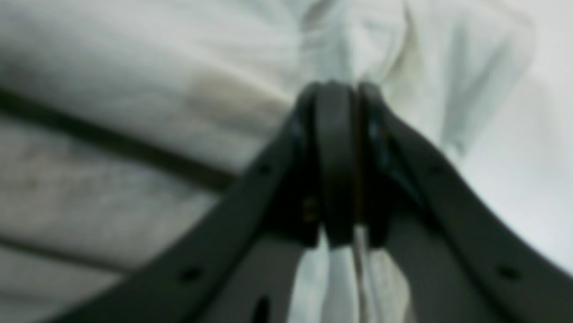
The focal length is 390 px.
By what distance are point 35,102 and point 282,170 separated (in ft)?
0.38

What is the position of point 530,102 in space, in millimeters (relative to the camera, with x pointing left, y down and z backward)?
(-109, -26, -159)

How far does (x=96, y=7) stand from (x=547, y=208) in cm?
20.0

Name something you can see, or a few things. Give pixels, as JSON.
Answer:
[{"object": "t-shirt", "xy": [111, 25]}]

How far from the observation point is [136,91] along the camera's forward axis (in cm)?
14.9

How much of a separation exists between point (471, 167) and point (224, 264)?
132 mm

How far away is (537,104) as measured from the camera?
0.16 m

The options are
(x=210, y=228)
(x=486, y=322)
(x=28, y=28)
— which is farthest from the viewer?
(x=28, y=28)

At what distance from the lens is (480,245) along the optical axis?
59 millimetres

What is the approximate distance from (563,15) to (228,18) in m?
0.15

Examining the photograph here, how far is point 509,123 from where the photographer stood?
15.8 centimetres

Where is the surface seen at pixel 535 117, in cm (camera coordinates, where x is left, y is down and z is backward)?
(-11.2, -2.0, -15.9)

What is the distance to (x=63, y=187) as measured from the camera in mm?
161

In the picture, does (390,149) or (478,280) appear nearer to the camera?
(478,280)

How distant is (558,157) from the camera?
160 millimetres

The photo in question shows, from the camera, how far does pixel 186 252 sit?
6.8 centimetres

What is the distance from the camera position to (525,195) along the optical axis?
16.1 centimetres
